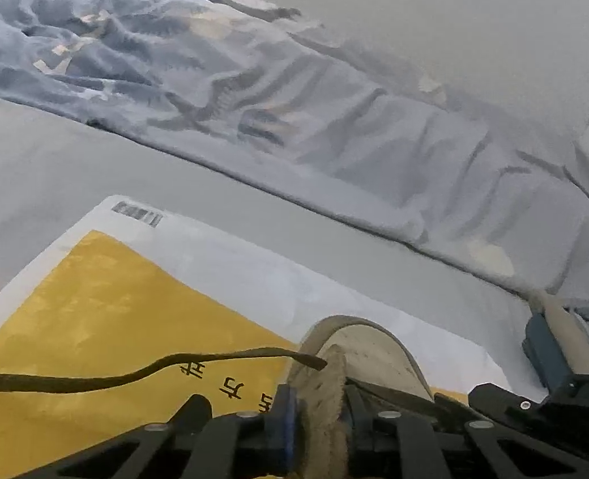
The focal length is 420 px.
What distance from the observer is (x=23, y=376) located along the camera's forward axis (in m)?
0.139

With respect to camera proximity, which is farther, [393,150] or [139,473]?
[393,150]

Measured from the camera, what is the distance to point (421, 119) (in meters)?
0.843

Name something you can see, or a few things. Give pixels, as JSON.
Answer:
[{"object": "tan suede shoe", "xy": [364, 349]}]

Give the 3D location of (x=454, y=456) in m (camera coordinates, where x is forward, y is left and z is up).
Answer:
(0.078, -0.034, -0.046)

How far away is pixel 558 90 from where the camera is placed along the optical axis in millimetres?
1255

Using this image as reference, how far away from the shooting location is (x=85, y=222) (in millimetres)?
243

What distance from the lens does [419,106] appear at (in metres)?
0.882

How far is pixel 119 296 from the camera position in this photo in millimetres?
211

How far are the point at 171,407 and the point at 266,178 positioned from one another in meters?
0.408

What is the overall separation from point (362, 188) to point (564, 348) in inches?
16.85

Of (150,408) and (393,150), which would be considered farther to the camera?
(393,150)

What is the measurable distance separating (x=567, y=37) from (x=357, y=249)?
4.417 ft

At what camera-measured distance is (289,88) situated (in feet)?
2.443

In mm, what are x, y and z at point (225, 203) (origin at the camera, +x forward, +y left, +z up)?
(430, 71, 37)

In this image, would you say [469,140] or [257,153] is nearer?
[257,153]

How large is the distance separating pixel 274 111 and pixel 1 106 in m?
0.447

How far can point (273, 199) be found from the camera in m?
0.505
